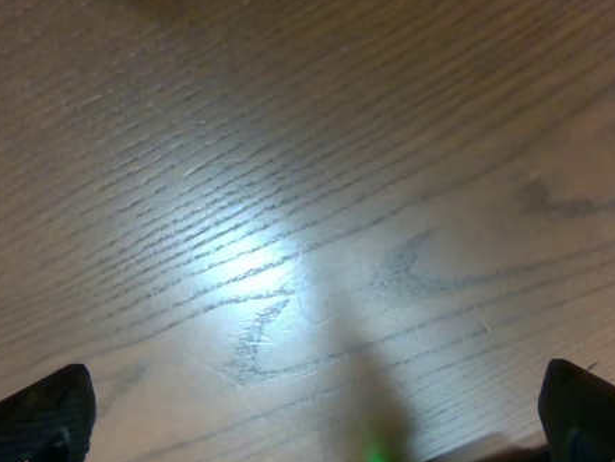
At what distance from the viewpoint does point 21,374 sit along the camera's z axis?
227 millimetres

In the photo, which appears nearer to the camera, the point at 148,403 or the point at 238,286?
the point at 238,286

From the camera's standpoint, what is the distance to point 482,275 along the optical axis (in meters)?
0.23

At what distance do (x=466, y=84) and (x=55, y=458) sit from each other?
185 millimetres

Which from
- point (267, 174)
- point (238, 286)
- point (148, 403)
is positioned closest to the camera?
point (267, 174)

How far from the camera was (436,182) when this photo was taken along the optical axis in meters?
0.21

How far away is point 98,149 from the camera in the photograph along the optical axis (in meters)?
0.18

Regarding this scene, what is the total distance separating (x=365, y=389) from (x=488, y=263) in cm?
10.0

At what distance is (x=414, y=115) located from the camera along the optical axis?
19.2 centimetres

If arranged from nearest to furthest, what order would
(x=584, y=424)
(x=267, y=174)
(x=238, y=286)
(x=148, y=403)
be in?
(x=584, y=424) < (x=267, y=174) < (x=238, y=286) < (x=148, y=403)

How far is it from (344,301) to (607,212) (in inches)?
5.50

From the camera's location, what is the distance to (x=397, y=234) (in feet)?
0.71

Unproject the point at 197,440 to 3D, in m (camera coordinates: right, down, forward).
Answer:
(-0.063, 0.121, 0.262)

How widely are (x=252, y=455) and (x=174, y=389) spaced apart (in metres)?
0.07

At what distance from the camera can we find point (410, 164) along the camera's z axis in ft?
0.66

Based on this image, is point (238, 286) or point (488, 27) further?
point (238, 286)

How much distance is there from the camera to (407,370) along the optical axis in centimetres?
25.7

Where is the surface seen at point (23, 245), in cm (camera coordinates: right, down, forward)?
(-12.3, 0.6, 19.7)

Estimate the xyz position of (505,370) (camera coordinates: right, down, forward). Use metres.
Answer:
(0.118, 0.083, 0.266)

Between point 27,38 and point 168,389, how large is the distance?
0.17 m

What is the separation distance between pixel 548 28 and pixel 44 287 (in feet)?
0.80

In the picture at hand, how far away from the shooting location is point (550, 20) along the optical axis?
18.0 centimetres

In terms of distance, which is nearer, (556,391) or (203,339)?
(556,391)
